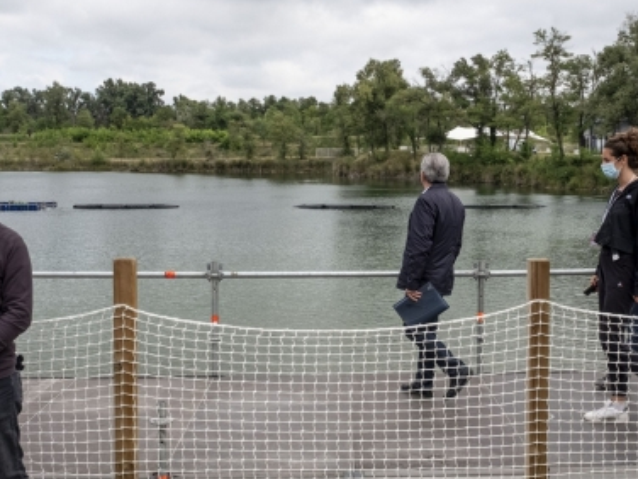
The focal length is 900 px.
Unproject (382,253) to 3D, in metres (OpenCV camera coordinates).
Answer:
(1.70, 0.38, 23.89)

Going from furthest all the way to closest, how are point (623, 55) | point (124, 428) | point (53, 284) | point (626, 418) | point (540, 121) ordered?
point (540, 121) → point (623, 55) → point (53, 284) → point (626, 418) → point (124, 428)

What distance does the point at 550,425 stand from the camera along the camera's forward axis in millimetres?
5352

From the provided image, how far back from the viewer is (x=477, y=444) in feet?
16.6

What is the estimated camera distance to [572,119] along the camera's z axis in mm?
61987

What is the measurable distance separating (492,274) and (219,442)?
6.85 ft

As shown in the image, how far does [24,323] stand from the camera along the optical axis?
3.64 metres

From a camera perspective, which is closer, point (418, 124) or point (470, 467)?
point (470, 467)

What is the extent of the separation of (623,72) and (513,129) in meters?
15.3

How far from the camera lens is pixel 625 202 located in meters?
5.18

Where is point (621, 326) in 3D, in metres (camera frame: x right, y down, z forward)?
(1.80, 0.52, 5.24)

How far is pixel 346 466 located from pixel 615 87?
52589 mm

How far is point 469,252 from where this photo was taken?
955 inches

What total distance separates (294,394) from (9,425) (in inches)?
104

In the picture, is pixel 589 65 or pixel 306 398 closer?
pixel 306 398

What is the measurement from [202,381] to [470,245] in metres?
20.3

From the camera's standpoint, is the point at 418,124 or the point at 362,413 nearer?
the point at 362,413

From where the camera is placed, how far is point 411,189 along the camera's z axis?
59.4m

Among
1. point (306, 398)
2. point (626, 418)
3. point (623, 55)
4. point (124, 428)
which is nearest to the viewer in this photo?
point (124, 428)

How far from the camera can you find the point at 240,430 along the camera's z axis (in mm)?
5105

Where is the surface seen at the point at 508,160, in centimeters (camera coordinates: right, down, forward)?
(1368, -571, 6457)

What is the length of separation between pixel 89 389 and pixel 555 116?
197 ft

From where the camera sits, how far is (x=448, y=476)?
4.65 m
